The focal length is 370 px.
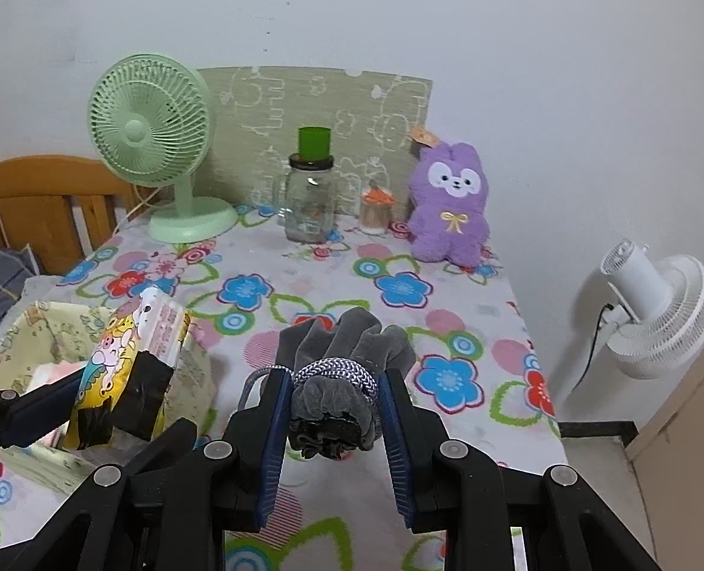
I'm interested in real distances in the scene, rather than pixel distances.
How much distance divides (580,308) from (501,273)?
0.387 m

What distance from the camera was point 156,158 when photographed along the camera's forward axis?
0.459 metres

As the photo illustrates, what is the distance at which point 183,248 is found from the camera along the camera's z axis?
566 millimetres

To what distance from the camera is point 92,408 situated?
11.1cm

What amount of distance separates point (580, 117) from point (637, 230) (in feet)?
1.033

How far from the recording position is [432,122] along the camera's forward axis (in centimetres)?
61.1

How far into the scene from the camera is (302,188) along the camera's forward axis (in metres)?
0.556

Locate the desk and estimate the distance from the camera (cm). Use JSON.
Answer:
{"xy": [337, 289], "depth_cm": 50.7}

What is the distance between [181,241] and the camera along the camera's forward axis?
1.904 ft

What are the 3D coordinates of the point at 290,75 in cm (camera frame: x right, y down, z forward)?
(-10.8, -38.2, 58.4)

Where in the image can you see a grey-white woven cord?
[337,374]

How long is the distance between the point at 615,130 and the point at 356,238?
1.919 ft

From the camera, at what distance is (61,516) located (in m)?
0.045

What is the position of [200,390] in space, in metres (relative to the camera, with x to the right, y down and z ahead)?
(-0.129, 0.090, 0.286)

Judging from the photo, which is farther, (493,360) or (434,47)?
(434,47)

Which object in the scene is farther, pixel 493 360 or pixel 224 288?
pixel 224 288

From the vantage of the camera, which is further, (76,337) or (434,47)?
(434,47)

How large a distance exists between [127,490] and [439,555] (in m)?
0.261

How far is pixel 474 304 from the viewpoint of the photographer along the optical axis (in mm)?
507
